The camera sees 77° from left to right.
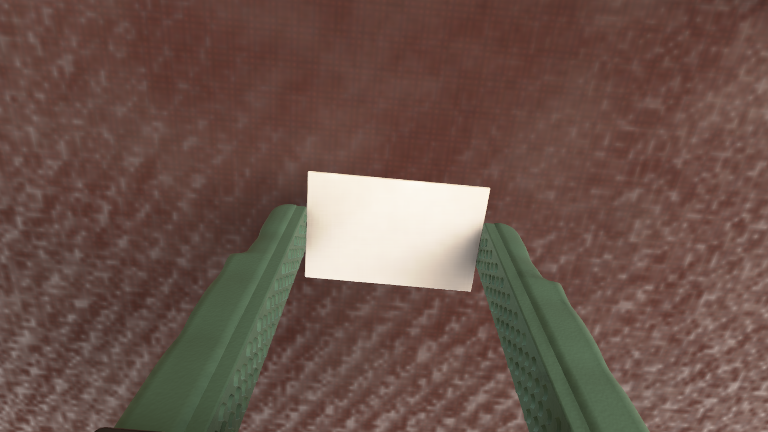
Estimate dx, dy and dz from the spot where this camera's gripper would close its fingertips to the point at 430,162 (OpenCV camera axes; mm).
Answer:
(17, -31, 47)

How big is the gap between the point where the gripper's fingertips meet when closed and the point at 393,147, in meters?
0.058

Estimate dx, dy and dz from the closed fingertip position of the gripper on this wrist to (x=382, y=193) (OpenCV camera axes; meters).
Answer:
(-0.004, -0.014, -0.007)

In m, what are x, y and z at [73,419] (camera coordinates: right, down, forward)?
(-0.179, 0.118, 0.281)

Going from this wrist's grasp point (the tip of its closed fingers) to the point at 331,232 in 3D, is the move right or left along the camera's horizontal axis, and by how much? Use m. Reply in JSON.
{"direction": "left", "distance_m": 0.021}

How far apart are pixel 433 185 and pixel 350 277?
1.77 inches

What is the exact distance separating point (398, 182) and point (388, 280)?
0.122ft

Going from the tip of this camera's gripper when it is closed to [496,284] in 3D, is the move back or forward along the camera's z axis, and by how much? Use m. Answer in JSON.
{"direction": "back", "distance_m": 0.029}

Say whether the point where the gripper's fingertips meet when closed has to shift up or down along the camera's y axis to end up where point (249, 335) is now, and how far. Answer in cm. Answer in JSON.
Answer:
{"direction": "down", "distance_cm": 1.7}

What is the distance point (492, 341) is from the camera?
0.254m

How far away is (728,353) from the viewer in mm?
255

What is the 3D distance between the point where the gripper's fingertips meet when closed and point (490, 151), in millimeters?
72

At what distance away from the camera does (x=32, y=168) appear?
22.0cm

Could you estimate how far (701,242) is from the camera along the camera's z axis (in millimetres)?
229

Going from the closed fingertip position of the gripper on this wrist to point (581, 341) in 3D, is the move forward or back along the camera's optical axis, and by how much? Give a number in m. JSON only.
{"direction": "back", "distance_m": 0.062}

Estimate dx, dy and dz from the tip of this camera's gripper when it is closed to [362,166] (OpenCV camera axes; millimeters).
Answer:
(-13, -29, 49)

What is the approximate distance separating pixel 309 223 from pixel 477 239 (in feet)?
0.189

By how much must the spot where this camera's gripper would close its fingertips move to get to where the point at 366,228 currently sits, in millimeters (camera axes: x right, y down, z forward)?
(-9, -3, -2)

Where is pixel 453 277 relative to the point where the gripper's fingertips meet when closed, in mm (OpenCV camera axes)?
(22, 15, 5)

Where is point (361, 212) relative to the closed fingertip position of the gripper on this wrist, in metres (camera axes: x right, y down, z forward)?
(-0.011, -0.008, -0.004)
